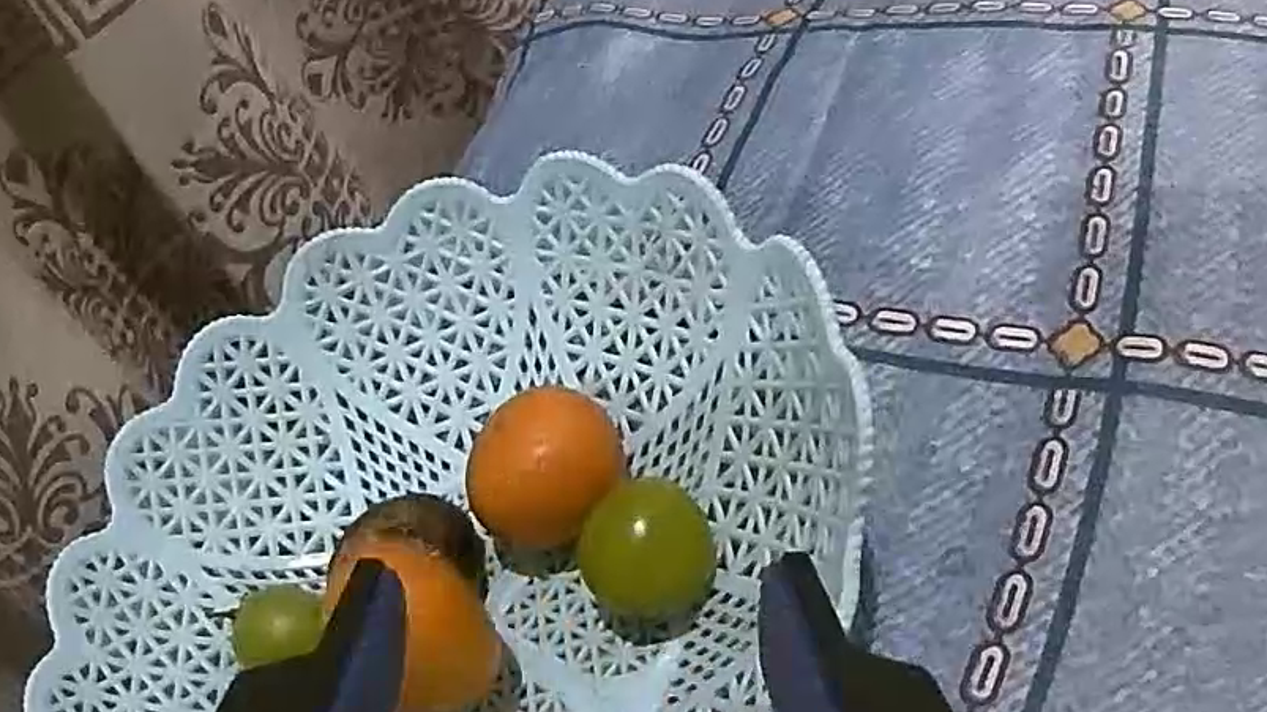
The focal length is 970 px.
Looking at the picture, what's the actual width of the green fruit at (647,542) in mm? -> I'd estimate 28 millimeters.
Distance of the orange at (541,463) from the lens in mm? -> Roughly 219 millimeters from the viewpoint.
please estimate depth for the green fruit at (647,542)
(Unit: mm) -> 200 millimeters, roughly.
